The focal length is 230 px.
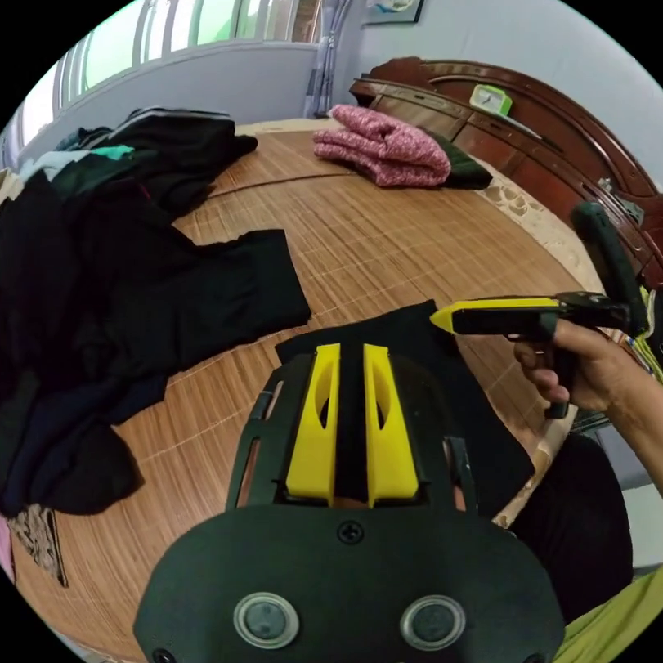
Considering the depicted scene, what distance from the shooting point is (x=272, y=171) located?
24.57 inches

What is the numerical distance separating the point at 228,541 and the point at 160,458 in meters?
0.273

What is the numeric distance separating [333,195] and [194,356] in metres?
0.514

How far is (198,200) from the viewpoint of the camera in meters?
0.491

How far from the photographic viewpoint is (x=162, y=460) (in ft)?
0.690

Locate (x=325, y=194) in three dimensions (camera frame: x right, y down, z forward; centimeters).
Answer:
(-2.0, -36.6, 56.1)

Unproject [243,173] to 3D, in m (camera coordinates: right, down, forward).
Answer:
(-0.283, -0.499, 0.611)

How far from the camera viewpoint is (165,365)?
261 millimetres

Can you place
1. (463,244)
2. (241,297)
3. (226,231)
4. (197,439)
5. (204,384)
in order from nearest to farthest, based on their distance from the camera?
(197,439) < (204,384) < (241,297) < (226,231) < (463,244)

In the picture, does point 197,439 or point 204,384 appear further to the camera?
point 204,384

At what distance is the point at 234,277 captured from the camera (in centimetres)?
35.6

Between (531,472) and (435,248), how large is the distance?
47.6 centimetres

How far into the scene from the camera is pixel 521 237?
63.7 cm

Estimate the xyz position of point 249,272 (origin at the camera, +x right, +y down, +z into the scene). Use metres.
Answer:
(-0.134, -0.098, 0.363)

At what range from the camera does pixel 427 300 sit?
386 mm

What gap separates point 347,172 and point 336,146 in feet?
0.359

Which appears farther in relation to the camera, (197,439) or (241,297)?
(241,297)

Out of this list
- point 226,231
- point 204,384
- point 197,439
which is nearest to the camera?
point 197,439

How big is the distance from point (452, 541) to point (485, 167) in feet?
4.400

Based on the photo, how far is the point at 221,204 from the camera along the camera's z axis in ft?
1.650

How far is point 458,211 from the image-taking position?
2.090ft

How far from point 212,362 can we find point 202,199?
1.585ft

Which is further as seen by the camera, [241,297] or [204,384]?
[241,297]
